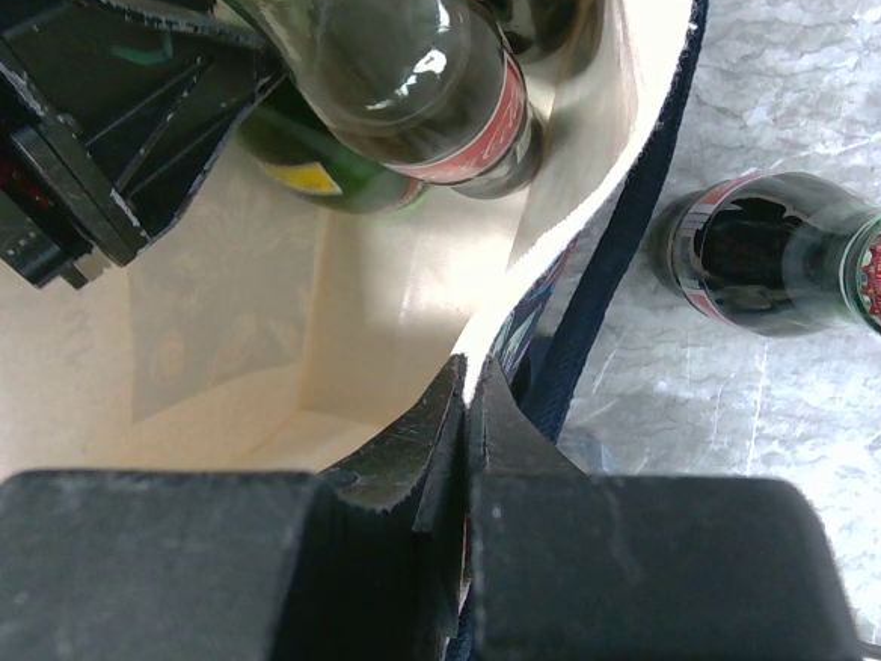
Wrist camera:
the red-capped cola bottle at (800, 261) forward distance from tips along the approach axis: 19 millimetres.
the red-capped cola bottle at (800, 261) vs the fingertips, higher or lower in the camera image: Higher.
